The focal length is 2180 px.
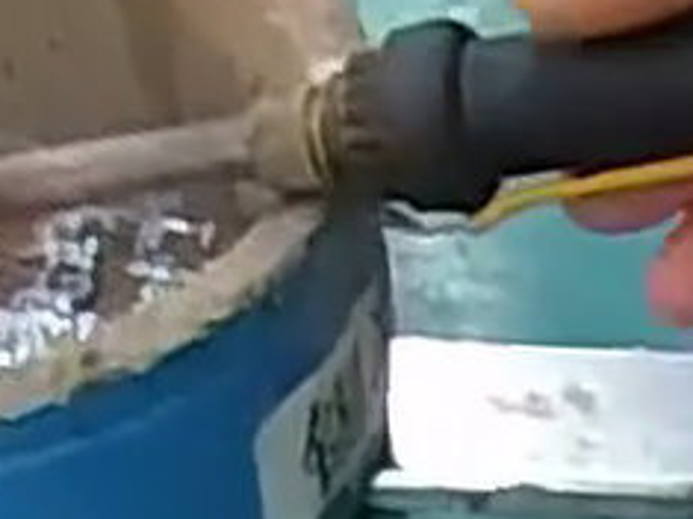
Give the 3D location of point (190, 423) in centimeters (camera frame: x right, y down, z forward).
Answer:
(-2.0, 2.1, 27.3)

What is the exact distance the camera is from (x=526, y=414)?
1.104ft

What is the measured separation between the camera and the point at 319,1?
0.313 m

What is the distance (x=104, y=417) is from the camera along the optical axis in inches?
10.29

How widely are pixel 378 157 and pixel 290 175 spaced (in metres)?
0.017

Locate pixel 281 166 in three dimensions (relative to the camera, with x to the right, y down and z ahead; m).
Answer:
(-0.008, -0.012, 0.277)

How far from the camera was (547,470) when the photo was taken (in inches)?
12.96

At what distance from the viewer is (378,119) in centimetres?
26.4

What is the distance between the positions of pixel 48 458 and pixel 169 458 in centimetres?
1.9

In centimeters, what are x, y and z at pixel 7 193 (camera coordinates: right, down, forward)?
(-4.5, -0.9, 29.3)

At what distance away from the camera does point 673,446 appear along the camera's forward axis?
0.329m

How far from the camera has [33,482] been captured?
0.264m

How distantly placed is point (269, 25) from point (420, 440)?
0.067 meters

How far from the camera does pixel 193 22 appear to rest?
13.63 inches

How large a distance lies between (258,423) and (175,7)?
0.296 feet

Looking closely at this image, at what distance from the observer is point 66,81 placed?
14.38 inches
